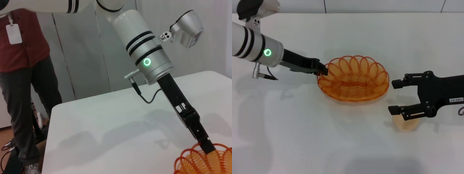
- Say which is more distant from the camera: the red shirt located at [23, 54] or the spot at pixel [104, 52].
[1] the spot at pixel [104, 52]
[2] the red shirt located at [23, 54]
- [1] the spot at pixel [104, 52]
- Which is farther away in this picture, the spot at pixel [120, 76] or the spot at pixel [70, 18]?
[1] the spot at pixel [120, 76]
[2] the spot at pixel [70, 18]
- [1] the spot at pixel [120, 76]
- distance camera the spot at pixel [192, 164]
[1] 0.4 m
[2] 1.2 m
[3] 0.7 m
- [1] 0.4 m
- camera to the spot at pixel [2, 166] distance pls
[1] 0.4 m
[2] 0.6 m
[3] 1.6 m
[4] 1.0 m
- [3] 1.6 m
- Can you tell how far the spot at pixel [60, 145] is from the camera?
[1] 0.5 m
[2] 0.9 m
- [1] 0.5 m
